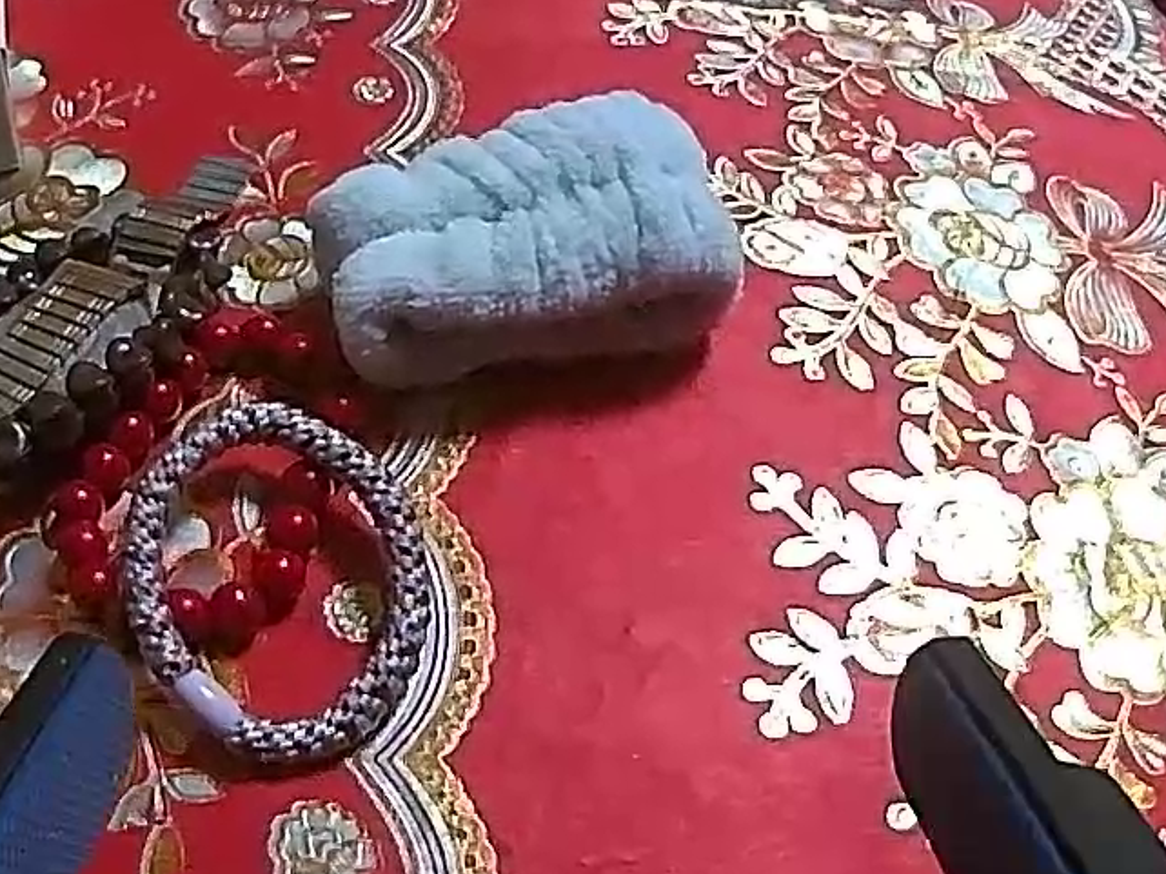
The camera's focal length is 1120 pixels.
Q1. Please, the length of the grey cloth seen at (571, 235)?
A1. around 3.1 inches

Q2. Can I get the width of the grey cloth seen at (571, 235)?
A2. around 1.9 inches

